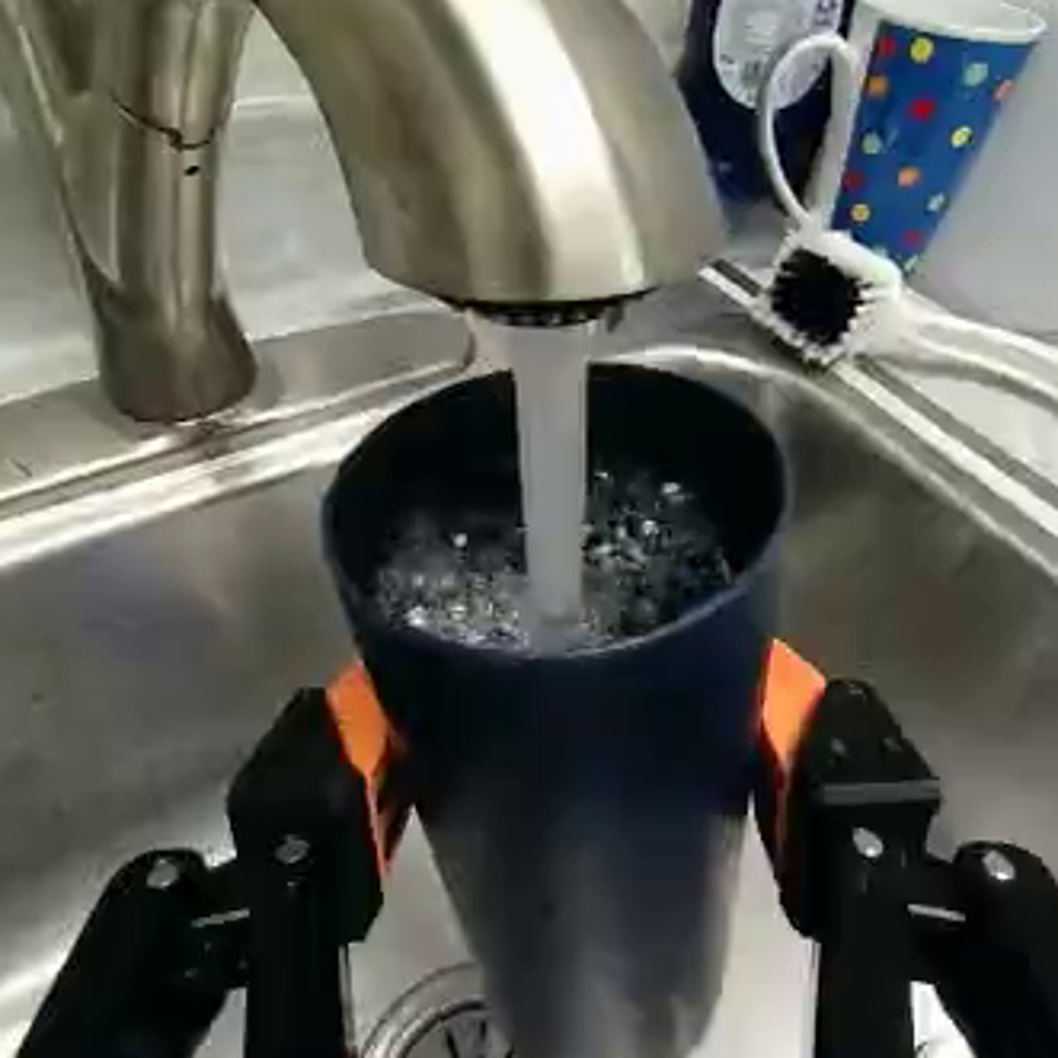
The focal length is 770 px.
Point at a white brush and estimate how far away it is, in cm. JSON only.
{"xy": [839, 298], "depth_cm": 37.1}
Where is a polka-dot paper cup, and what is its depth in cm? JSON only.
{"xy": [931, 59], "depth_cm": 34.7}
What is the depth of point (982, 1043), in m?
0.11
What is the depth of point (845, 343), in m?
0.38
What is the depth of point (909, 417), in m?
0.37
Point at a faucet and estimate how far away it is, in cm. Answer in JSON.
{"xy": [513, 132], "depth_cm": 9.6}
